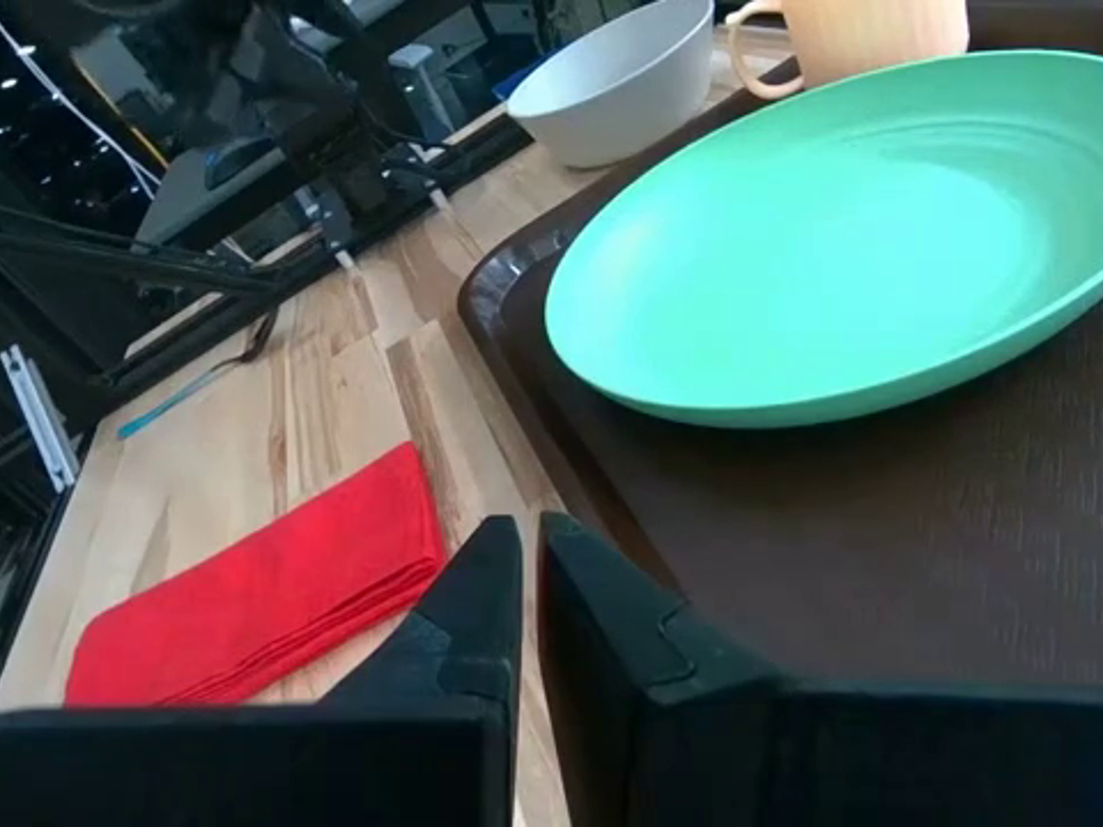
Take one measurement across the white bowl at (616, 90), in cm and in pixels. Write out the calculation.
Physical size ≈ 13.9 cm
Edge pixels: (535, 139), (708, 35)
Size in pixels = sqrt((708 - 535)^2 + (139 - 35)^2) = 202 px
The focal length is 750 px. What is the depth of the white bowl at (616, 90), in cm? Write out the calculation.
Distance from the camera = focal length * physical size / size in pixels = 750 * 13.9 / 202 = 51.6 cm
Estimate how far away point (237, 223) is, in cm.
105.2
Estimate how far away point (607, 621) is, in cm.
7.0
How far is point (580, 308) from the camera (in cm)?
38.6
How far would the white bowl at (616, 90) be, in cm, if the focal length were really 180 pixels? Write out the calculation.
Distance from the camera = focal length * physical size / size in pixels = 180 * 13.9 / 202 = 12.4 cm
